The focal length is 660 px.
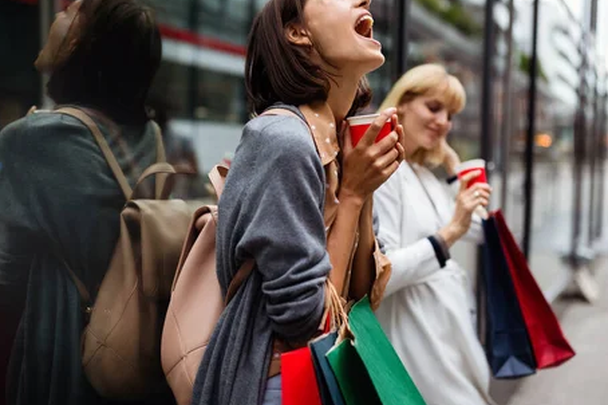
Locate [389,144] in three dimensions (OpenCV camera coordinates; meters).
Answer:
(0.17, -0.12, 1.31)

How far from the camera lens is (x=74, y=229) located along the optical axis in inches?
63.5

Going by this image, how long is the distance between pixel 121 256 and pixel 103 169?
226mm

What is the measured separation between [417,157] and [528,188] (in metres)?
2.95

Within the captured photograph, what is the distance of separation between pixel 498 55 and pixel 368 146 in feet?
10.2

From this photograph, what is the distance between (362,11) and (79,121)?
736mm

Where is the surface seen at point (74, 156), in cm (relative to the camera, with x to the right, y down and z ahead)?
(-55, -11, 158)

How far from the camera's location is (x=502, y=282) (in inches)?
92.7

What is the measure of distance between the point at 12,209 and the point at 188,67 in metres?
0.67

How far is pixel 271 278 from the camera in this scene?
119 centimetres

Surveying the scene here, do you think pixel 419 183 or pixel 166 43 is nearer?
pixel 166 43

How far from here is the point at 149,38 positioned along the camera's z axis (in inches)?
69.9

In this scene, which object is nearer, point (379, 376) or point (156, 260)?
point (379, 376)

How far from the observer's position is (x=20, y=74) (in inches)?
57.7

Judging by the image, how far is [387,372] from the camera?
1.24m

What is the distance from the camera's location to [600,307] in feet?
20.2

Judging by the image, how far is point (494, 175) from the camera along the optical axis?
423 centimetres

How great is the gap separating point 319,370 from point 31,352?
79cm

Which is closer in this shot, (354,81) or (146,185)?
(354,81)

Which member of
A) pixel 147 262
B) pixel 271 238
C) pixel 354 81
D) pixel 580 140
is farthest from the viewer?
pixel 580 140

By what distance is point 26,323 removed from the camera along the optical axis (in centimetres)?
154

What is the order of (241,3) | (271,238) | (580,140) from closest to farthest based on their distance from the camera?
1. (271,238)
2. (241,3)
3. (580,140)

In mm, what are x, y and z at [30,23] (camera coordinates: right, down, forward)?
(-612, -400, 1471)
